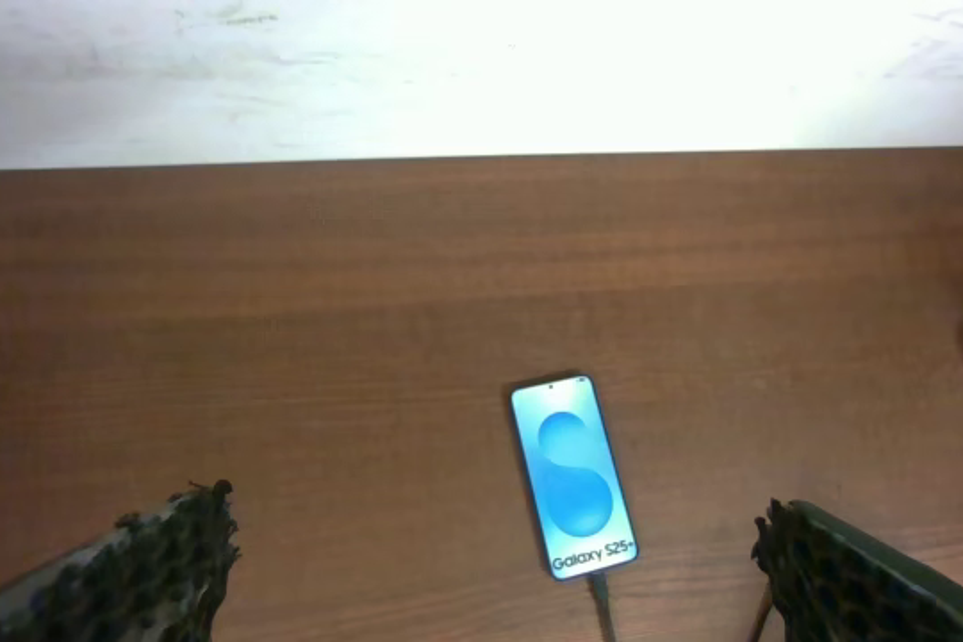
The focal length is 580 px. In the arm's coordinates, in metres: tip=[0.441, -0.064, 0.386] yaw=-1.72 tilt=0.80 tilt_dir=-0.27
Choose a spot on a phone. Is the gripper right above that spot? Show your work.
Phone: pixel (576, 491)
Going straight down, the gripper lands at: (444, 527)
Gap right in the image ≈ 0.108 m
Gap up in the image ≈ 0.030 m
Image right, in the arm's axes = (cos(yaw), sin(yaw)) = (cos(-1.72), sin(-1.72)) = (-0.149, -0.989)
Image up, in the arm's axes = (-sin(yaw), cos(yaw)) = (0.989, -0.149)
Move = gap right * image right + gap up * image up = 0.108 * (-0.149, -0.989) + 0.030 * (0.989, -0.149) = (0.014, -0.111) m
Target = tip + move = (0.441, -0.064) + (0.014, -0.111) = (0.455, -0.175) m
Distance to move = sqrt(0.014^2 + (-0.111)^2) = 0.112 m
Lined up (within 0.02 m)? 0.112 >= 0.02, so no
